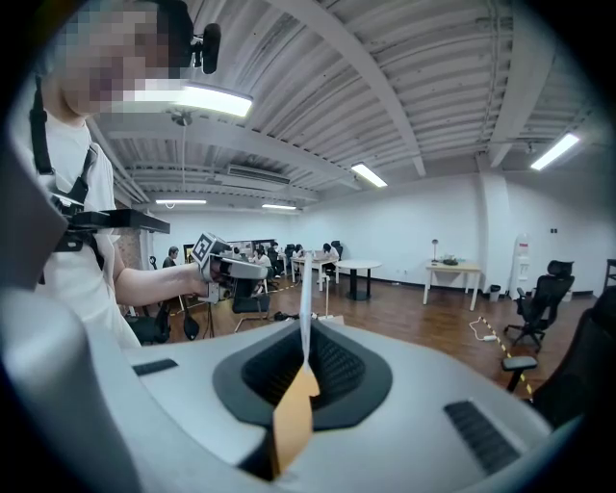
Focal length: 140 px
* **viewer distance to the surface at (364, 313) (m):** 2.36
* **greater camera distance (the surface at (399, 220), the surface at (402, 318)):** surface at (399, 220)
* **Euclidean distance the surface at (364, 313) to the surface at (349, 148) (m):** 3.10
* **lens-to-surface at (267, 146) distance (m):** 1.97
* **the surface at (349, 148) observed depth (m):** 2.44
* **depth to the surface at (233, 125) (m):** 1.56
